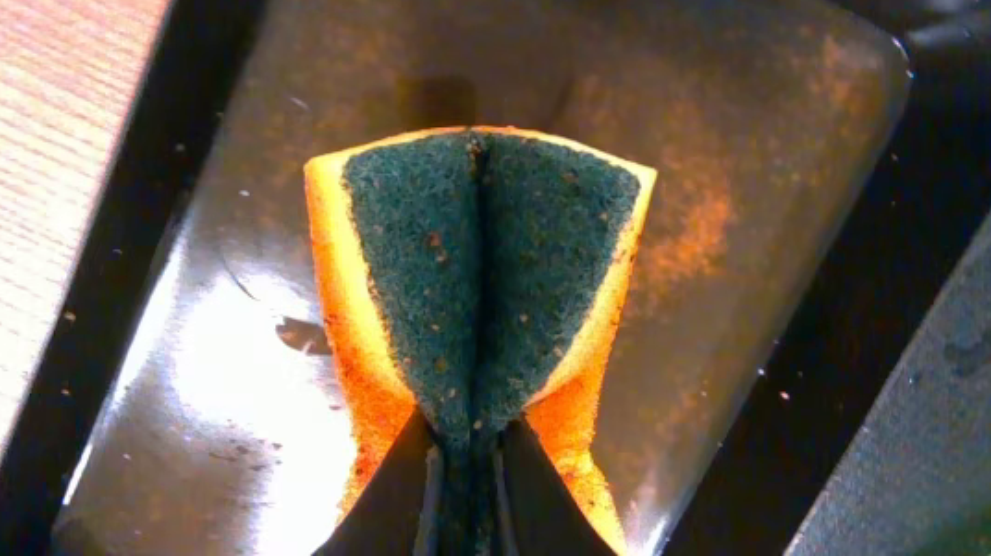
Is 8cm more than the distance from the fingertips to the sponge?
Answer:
yes
